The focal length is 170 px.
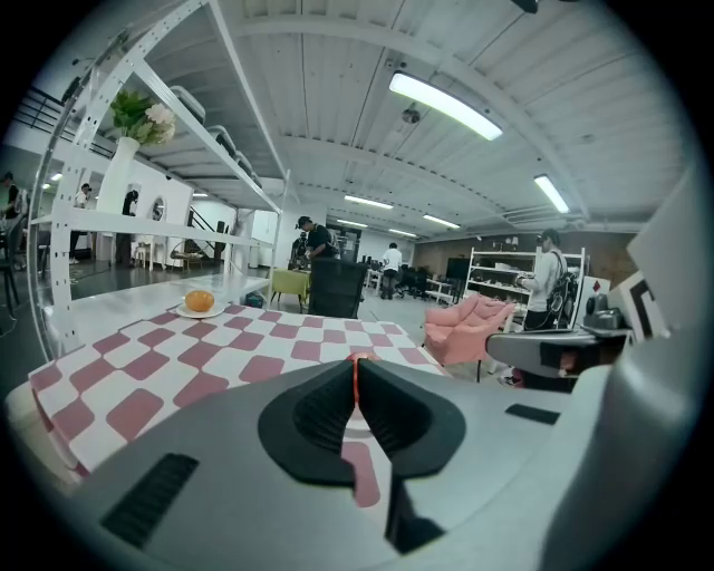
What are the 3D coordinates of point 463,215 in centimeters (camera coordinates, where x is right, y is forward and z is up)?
(331.2, 451.6, 202.6)

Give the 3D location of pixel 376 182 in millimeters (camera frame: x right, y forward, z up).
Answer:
(478, 3696, 2379)

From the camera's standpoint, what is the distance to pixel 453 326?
174.9 centimetres

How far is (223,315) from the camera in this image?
0.44 m

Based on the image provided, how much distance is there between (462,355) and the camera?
1.31 m

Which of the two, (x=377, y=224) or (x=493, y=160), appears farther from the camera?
(x=377, y=224)

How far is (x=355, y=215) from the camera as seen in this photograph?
5.31 metres

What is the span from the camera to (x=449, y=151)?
6.752 ft

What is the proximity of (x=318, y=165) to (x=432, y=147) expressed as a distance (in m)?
2.34

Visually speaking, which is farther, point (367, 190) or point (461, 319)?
point (367, 190)

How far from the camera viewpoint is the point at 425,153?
227.9 cm

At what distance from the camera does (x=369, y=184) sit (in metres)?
3.89

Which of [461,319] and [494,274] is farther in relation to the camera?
[494,274]

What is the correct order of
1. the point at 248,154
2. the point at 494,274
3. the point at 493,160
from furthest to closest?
the point at 494,274
the point at 493,160
the point at 248,154

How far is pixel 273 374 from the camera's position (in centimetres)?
26.5

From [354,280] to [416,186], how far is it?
335.5cm

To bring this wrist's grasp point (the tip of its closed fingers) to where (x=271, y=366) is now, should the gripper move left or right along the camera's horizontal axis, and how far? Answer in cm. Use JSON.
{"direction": "left", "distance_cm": 17.2}

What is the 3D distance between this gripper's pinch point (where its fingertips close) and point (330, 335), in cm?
38.6

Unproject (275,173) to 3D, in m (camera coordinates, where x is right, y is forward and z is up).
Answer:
(-0.921, 1.600, 1.217)

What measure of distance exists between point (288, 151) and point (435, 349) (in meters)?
4.02

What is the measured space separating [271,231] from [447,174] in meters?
4.69

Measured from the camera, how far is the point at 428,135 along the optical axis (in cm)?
183.3

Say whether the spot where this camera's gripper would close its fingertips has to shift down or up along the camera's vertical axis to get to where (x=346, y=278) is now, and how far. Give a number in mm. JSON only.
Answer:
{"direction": "up", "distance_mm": 77}

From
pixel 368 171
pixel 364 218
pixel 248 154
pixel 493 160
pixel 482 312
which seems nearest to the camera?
pixel 248 154

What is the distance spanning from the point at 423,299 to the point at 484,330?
4.50 metres

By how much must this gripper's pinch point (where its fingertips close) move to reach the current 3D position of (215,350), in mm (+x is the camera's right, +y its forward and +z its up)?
(-300, 164, -92)

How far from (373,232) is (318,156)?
305.2 cm
